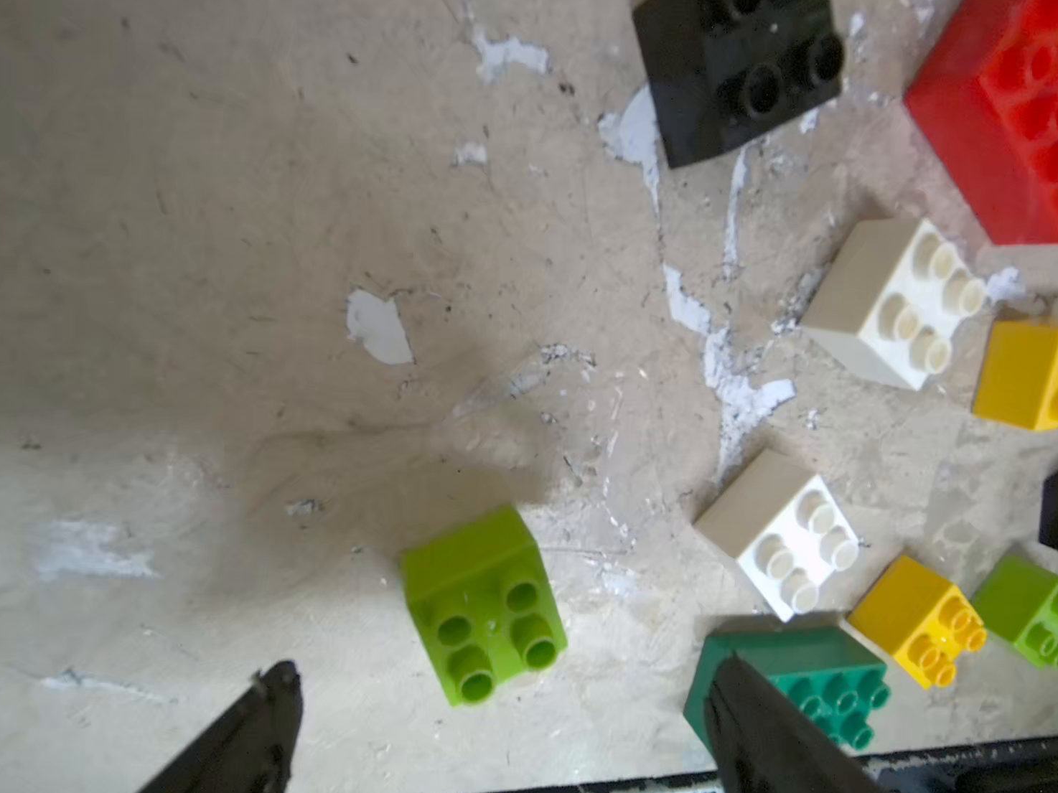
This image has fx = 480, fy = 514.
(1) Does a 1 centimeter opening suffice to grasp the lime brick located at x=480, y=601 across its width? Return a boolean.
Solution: false
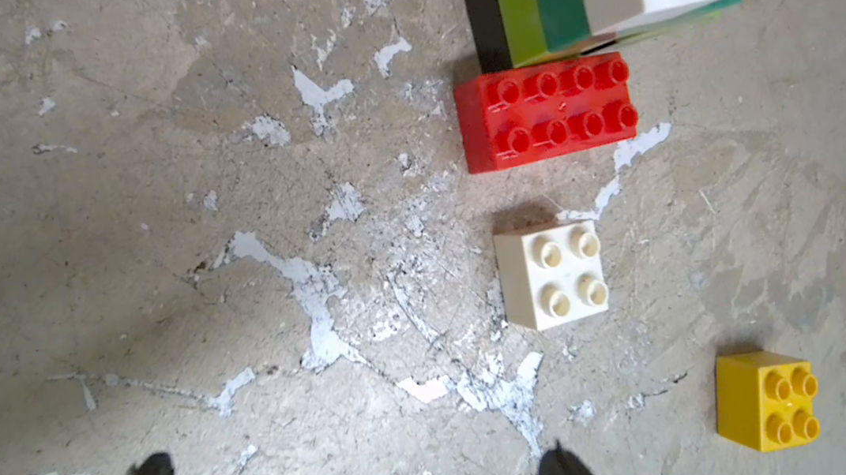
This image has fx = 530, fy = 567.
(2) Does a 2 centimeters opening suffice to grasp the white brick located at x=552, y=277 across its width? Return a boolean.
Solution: false
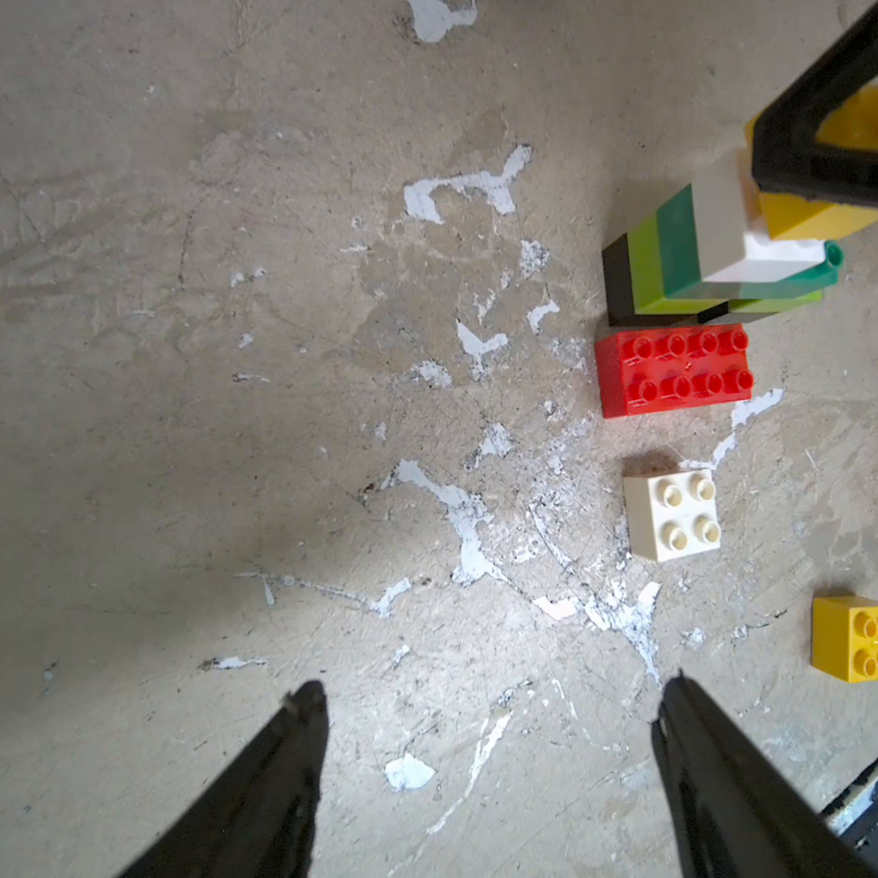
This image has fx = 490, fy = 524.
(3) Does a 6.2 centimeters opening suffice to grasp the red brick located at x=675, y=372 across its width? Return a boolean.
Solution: true
